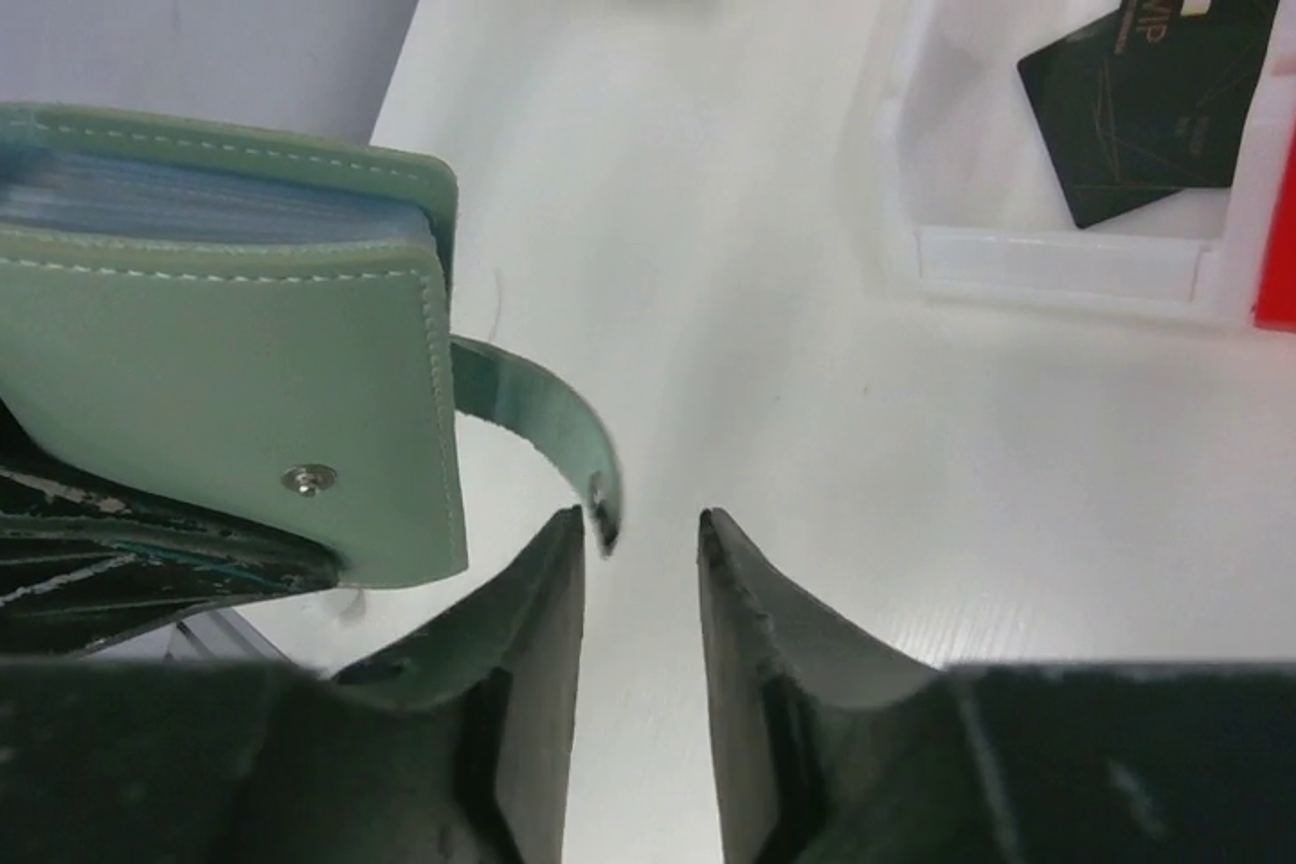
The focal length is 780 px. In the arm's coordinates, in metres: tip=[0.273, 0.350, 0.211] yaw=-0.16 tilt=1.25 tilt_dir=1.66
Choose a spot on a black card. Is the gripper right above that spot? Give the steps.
Black card: at (1142, 85)
Spot straight below the gripper: (945, 591)
Offset right in the picture ≈ 0.095 m
Offset up in the picture ≈ 0.184 m
Picture right, in the arm's axes = (cos(yaw), sin(yaw)) = (cos(-0.16), sin(-0.16)) = (0.987, -0.159)
Picture up, in the arm's axes = (-sin(yaw), cos(yaw)) = (0.159, 0.987)
Move = offset right · picture right + offset up · picture up = 0.095 · (0.987, -0.159) + 0.184 · (0.159, 0.987) = (0.123, 0.167) m
New position = tip + move = (0.273, 0.350) + (0.123, 0.167) = (0.396, 0.517) m
Length of the move = √(0.123² + 0.167²) = 0.207 m
Lined up (within 0.02 m)? 0.207 ≥ 0.02, so no
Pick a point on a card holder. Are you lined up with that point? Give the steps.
Card holder: at (177, 270)
Spot straight below the gripper: (945, 591)
Offset right in the picture ≈ -0.009 m
Offset up in the picture ≈ 0.021 m
Picture right, in the arm's axes = (cos(yaw), sin(yaw)) = (cos(-0.16), sin(-0.16)) = (0.987, -0.159)
Picture up, in the arm's axes = (-sin(yaw), cos(yaw)) = (0.159, 0.987)
Move = offset right · picture right + offset up · picture up = -0.009 · (0.987, -0.159) + 0.021 · (0.159, 0.987) = (-0.006, 0.022) m
New position = tip + move = (0.273, 0.350) + (-0.006, 0.022) = (0.267, 0.372) m
Length of the move = √((-0.006)² + 0.022²) = 0.023 m
Lined up (within 0.02 m)? 0.023 ≥ 0.02, so no
